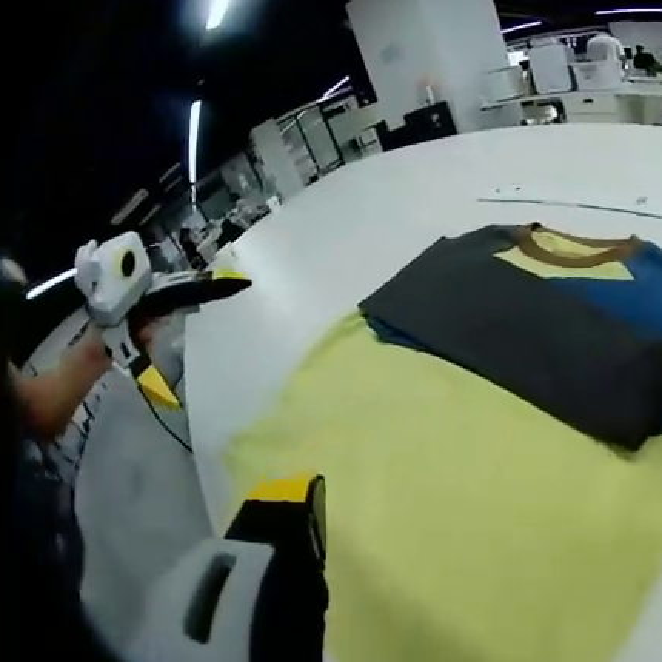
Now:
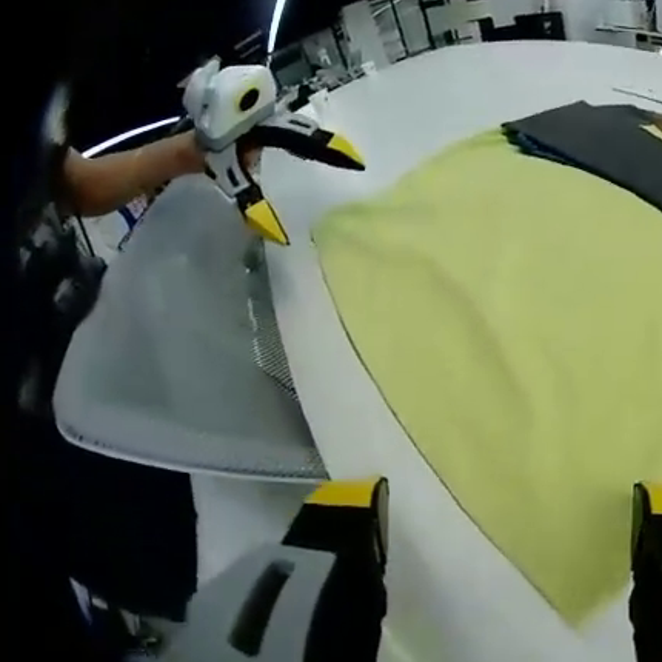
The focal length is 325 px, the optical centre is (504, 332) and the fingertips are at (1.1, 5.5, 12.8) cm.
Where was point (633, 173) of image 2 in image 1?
[484, 348]
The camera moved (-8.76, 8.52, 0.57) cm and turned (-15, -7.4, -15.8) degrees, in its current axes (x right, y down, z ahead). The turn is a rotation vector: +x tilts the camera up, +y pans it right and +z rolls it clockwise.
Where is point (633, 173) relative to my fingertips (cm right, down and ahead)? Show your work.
Same point in image 1: (484, 348)
Lens distortion: too large to triangulate
Depth ≈ 24.5 cm
Right of the camera ≈ 11.3 cm
Down from the camera ≈ -14.1 cm
Offset = (right, down, depth) − fingertips = (11.3, -14.1, 24.5) − (1.1, 5.5, 12.8) = (10.2, -19.6, 11.7) cm
Is that point where the fingertips would close? no
